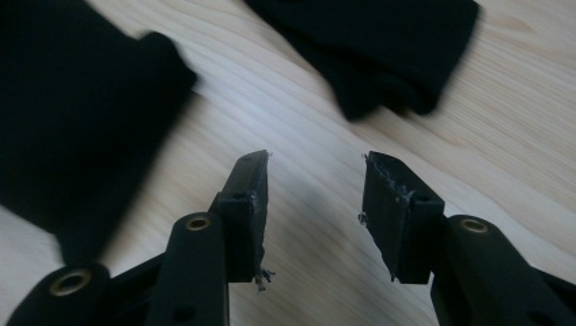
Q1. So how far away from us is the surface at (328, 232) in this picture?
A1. The camera is 121 millimeters from the surface at (328, 232).

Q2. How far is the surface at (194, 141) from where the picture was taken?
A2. Estimated at 134 millimeters.

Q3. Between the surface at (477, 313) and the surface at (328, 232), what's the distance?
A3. About 72 millimeters, straight-line.

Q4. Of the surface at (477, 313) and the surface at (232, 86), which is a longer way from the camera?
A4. The surface at (232, 86) sits farther back.

